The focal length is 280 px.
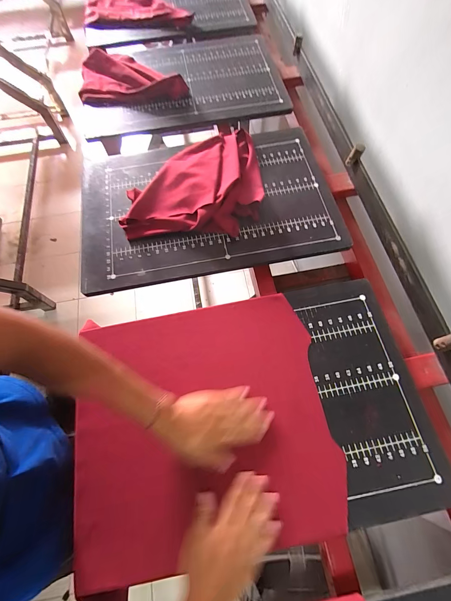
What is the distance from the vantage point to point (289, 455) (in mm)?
453

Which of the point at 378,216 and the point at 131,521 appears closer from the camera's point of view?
the point at 131,521

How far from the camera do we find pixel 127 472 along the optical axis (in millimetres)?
472

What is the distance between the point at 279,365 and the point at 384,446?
0.211 m

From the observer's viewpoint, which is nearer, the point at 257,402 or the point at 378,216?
the point at 257,402

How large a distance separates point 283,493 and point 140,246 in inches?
21.56

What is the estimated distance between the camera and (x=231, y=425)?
46.2 centimetres

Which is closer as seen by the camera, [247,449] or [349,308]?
[247,449]

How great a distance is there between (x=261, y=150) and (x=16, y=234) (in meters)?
1.836

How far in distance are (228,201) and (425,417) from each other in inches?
22.18

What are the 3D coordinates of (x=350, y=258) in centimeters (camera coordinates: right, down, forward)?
(32.4, -11.0, 72.4)

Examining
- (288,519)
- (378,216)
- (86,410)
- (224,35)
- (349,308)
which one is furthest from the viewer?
(224,35)

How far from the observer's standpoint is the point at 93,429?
0.486 metres

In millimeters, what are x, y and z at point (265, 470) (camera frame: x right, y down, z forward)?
(64, 271, 446)

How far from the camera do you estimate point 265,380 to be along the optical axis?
50.3 cm

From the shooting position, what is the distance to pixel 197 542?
39.7 centimetres

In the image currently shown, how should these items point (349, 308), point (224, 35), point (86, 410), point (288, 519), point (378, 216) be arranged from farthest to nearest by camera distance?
1. point (224, 35)
2. point (378, 216)
3. point (349, 308)
4. point (86, 410)
5. point (288, 519)

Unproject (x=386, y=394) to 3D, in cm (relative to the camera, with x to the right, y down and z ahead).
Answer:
(28.5, 16.7, 49.4)

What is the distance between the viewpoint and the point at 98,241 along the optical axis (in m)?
0.640

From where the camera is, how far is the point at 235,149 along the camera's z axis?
2.417 feet

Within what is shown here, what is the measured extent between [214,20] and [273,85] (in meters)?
0.491

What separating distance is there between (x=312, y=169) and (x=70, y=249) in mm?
1644

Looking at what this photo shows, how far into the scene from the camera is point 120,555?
0.417m
